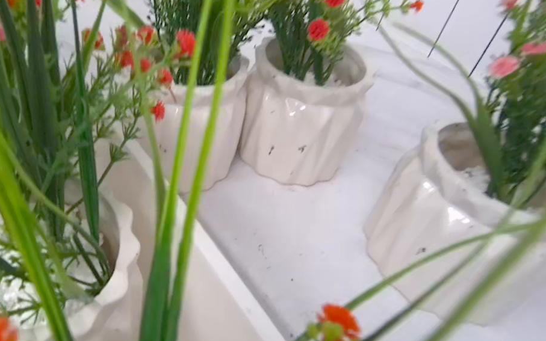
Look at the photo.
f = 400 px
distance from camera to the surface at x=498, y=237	24 centimetres
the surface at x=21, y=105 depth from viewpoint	12 centimetres
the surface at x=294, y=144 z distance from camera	30 centimetres
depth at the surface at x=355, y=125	31 centimetres
